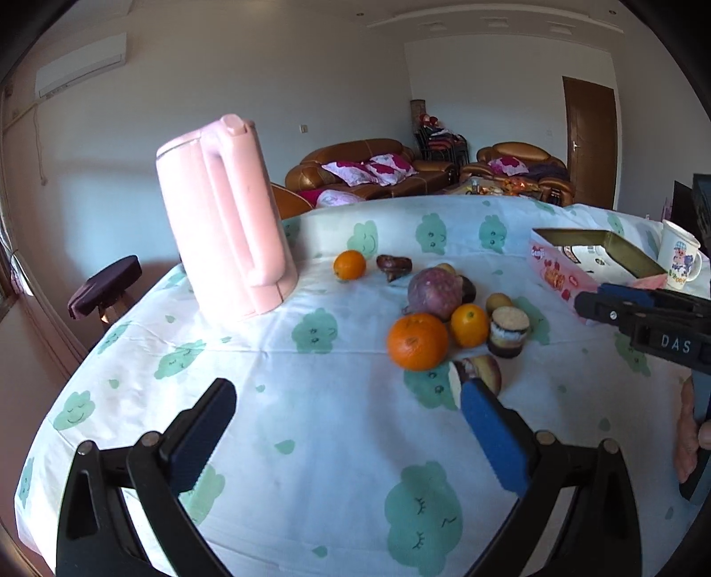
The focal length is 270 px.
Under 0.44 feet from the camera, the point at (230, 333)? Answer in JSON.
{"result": false}
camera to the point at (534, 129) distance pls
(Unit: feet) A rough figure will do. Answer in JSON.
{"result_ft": 9}
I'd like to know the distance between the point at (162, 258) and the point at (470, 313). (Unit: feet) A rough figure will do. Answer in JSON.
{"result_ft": 8}
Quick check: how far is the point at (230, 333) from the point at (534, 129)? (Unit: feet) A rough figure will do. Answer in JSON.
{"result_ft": 15}
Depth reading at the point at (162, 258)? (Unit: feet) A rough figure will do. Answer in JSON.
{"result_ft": 6}
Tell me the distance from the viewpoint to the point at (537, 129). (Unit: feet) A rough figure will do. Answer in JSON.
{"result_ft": 9}
